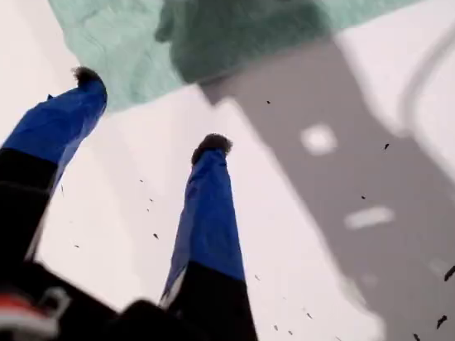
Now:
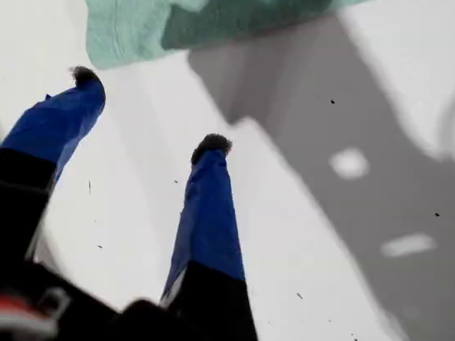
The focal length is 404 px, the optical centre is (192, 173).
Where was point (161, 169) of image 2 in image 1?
[128, 167]
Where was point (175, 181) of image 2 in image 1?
[142, 177]
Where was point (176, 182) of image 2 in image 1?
[142, 178]
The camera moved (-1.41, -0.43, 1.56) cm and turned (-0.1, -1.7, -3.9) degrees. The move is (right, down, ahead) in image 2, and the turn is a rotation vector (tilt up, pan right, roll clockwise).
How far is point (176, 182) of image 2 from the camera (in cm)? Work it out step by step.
In image 1: (142, 178)
Lens distortion: small
Corrected for the turn = (142, 178) rotated by (0.1, 1.7, 3.9) degrees = (154, 174)
Disparity in x = 154 - 176 = -22 px
Pixels from centre = 154 - 192 = -38 px
Depth = (focal length * move right - pixels from centre * move ahead) / disparity = (404 * (-1.41) - (-38) * 1.56) / (-22) = (-569.64 - (-59.28)) / (-22) = -510.36 / (-22) = 23.2 cm
